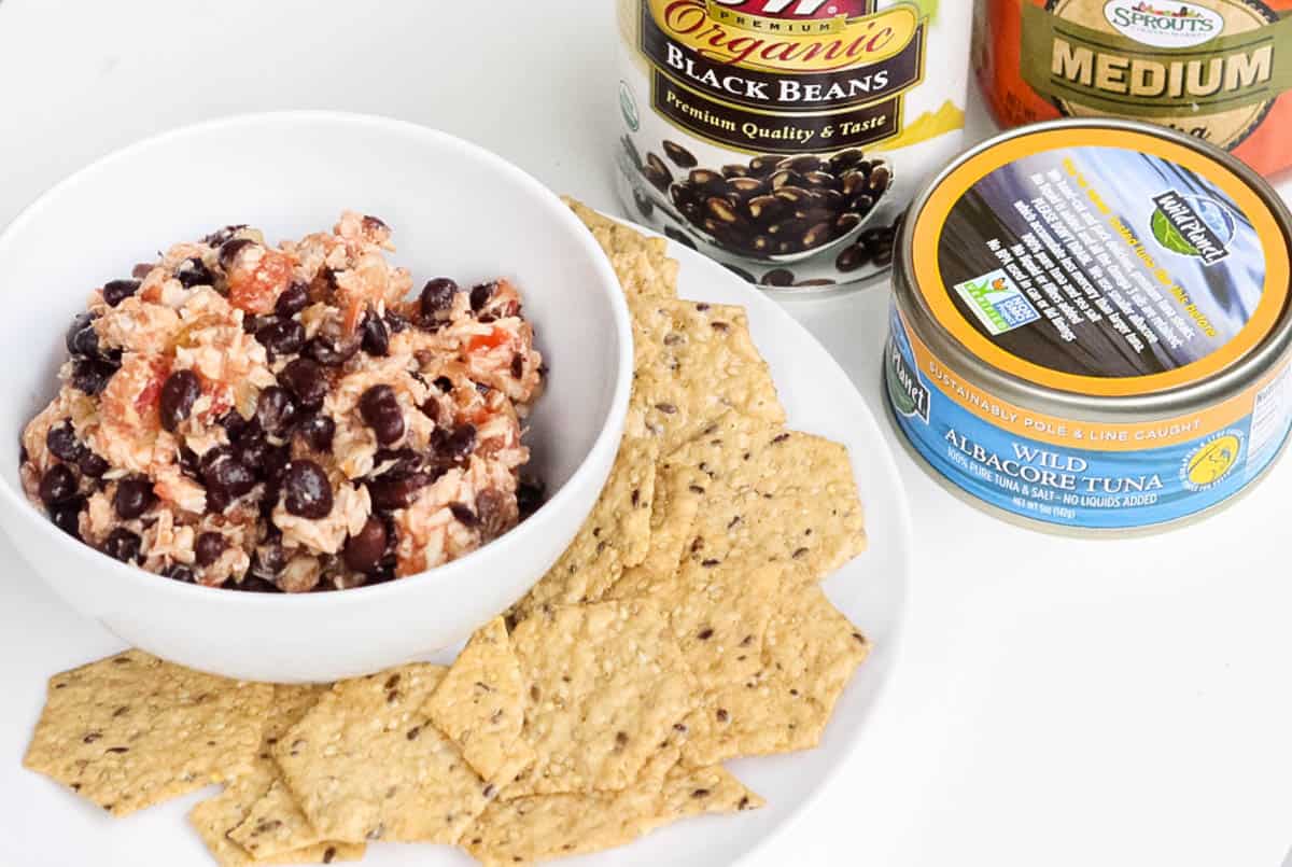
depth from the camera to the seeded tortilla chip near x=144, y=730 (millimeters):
631
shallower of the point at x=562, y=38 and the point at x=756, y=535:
point at x=756, y=535
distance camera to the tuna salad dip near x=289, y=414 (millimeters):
620
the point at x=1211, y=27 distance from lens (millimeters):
710
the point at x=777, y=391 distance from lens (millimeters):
691
